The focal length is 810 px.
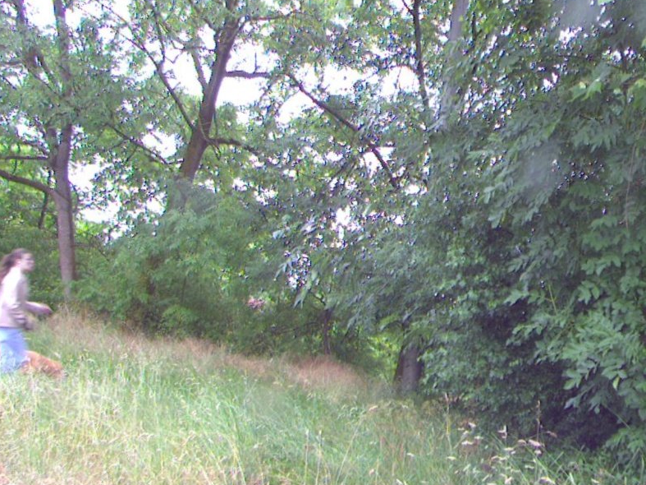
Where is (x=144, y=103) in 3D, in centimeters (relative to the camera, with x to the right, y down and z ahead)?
(-360, -271, 1792)

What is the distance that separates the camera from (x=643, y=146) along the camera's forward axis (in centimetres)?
388

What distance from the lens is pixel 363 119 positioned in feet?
17.6

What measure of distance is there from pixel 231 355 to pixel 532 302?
1014 cm

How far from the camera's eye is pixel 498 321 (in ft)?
18.4

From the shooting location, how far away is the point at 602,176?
4470mm

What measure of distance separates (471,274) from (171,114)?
14124 mm

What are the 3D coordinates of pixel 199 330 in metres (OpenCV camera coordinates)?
(-2.46, 1.74, 16.93)

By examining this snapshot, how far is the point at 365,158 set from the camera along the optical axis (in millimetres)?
16059

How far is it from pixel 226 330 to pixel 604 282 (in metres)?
12.9

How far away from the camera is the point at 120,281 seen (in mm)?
15461

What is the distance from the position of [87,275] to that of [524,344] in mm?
13460

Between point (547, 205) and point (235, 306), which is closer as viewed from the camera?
point (547, 205)

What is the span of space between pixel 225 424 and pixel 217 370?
24.4 ft

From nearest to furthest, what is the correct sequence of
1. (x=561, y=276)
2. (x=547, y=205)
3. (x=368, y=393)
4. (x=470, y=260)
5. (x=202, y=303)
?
(x=547, y=205) → (x=561, y=276) → (x=470, y=260) → (x=368, y=393) → (x=202, y=303)

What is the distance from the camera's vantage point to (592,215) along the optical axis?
14.8ft

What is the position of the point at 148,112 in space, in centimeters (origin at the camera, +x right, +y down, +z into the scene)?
(-344, -248, 1754)

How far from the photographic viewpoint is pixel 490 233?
525 centimetres

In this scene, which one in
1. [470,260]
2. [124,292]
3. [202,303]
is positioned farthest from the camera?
[202,303]

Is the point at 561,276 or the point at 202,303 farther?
the point at 202,303

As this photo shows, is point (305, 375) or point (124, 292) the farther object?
point (124, 292)

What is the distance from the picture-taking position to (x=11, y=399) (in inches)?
250

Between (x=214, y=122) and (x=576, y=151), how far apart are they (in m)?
13.5
